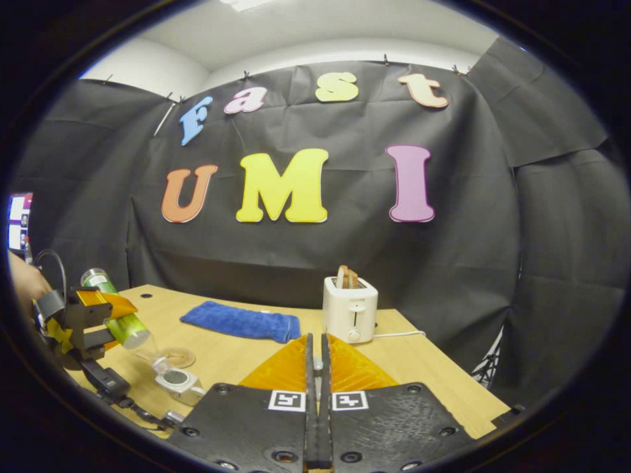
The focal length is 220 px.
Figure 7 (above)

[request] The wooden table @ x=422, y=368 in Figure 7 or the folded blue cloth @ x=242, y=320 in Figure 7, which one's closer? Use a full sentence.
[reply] In the comparison between the folded blue cloth @ x=242, y=320 in Figure 7 and the wooden table @ x=422, y=368 in Figure 7, the closer to the camera is the wooden table.
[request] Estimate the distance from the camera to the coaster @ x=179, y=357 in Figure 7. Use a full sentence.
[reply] The coaster @ x=179, y=357 in Figure 7 is at a depth of 32.3 centimetres.
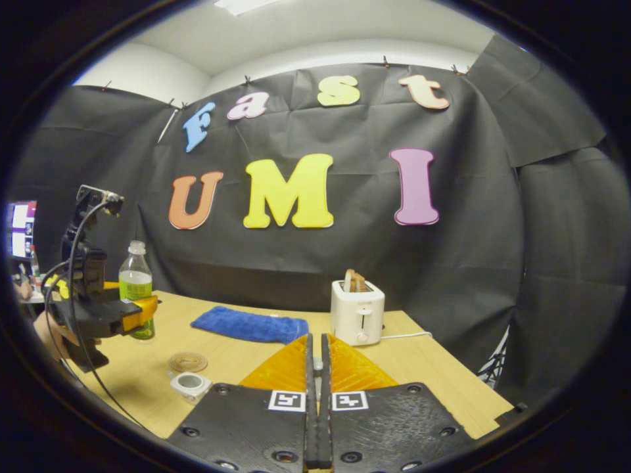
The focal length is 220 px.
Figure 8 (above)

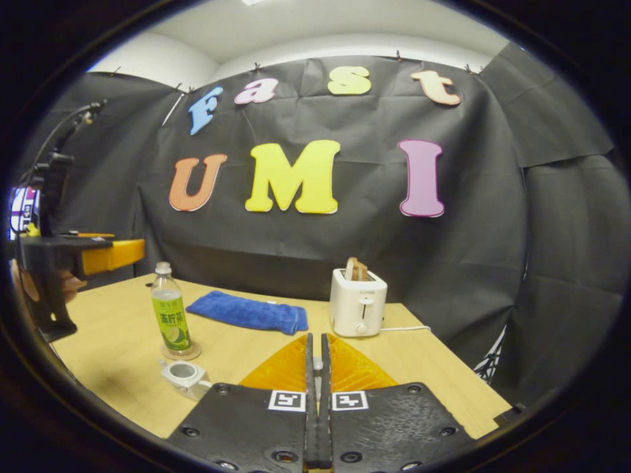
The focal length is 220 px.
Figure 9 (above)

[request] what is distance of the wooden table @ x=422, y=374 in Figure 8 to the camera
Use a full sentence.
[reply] Seen from the camera, the wooden table @ x=422, y=374 in Figure 8 lies at a depth of 30.2 centimetres.
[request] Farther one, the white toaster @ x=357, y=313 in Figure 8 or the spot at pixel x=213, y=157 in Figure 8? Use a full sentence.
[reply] Seen from the camera, of the white toaster @ x=357, y=313 in Figure 8 and the spot at pixel x=213, y=157 in Figure 8 the further one is the spot at pixel x=213, y=157 in Figure 8.
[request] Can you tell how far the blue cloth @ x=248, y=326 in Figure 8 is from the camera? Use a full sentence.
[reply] The picture puts the blue cloth @ x=248, y=326 in Figure 8 at a depth of 56.9 centimetres.
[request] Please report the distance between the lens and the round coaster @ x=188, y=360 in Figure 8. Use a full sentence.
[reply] The estimated depth of the round coaster @ x=188, y=360 in Figure 8 from the camera is 34.2 centimetres.
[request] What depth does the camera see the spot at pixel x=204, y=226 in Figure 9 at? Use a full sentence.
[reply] Measured from the camera, the spot at pixel x=204, y=226 in Figure 9 is 78.9 centimetres away.
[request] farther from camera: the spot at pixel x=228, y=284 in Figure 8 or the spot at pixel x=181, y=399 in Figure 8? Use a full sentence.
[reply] Of the pair the spot at pixel x=228, y=284 in Figure 8 and the spot at pixel x=181, y=399 in Figure 8, the one farther out is the spot at pixel x=228, y=284 in Figure 8.
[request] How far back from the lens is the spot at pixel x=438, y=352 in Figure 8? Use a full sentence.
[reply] From where the picture was taken, the spot at pixel x=438, y=352 in Figure 8 is about 37.2 centimetres away.
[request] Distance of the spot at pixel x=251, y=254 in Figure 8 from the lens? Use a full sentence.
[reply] From the lens, the spot at pixel x=251, y=254 in Figure 8 is about 75.1 centimetres away.
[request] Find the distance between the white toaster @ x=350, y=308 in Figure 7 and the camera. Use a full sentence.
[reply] The range from the camera to the white toaster @ x=350, y=308 in Figure 7 is 44.6 centimetres.
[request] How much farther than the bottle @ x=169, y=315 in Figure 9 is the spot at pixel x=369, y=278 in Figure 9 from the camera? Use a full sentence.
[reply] From the viewpoint, the spot at pixel x=369, y=278 in Figure 9 is farther than the bottle @ x=169, y=315 in Figure 9 by approximately 25.3 centimetres.
